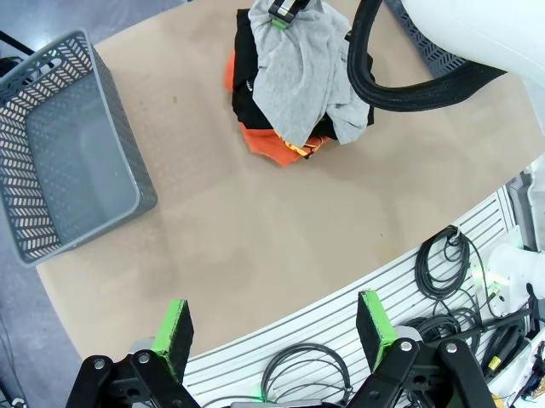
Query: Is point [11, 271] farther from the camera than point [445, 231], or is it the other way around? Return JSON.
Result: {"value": "point [11, 271]"}
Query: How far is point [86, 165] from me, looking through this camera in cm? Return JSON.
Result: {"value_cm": 45.6}
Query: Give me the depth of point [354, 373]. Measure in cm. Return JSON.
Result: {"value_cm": 65.1}
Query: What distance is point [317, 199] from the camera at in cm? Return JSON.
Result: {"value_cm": 50.0}
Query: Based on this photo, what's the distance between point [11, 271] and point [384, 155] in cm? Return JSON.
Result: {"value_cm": 182.7}
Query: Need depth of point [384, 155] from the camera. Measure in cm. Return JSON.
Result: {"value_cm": 51.4}
